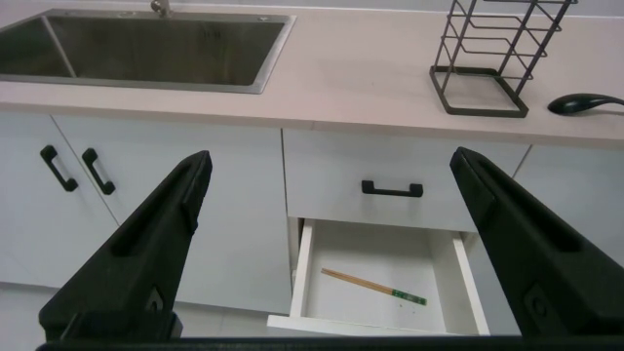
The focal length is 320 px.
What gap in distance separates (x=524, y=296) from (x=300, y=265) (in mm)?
519

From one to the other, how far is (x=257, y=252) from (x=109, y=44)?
0.697 metres

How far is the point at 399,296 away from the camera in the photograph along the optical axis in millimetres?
680

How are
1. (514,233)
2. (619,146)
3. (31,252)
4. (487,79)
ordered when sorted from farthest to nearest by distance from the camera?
(31,252) → (487,79) → (619,146) → (514,233)

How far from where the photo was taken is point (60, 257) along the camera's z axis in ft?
2.636

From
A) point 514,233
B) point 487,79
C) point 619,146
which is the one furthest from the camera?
point 487,79

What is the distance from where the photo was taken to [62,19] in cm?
83.0

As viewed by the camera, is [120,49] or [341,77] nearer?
[341,77]

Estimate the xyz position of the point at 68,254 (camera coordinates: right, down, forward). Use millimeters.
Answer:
(-600, 183, 789)

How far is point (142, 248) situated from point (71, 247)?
34.48 inches

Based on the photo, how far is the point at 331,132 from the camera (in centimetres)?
47.4

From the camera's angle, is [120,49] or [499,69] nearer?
[499,69]

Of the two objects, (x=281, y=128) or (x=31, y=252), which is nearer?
(x=281, y=128)

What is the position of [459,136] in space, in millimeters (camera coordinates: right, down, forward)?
(210, -62, 447)

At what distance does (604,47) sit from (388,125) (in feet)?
2.169

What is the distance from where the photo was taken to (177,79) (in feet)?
2.954

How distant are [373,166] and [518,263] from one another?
42.8 cm

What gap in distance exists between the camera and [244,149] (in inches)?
20.24

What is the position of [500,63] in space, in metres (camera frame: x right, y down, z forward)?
(0.377, -0.233, 0.626)

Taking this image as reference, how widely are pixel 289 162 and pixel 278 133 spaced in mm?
58

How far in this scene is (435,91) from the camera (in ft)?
1.721

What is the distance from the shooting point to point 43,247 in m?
0.776

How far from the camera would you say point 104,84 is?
52.8 cm
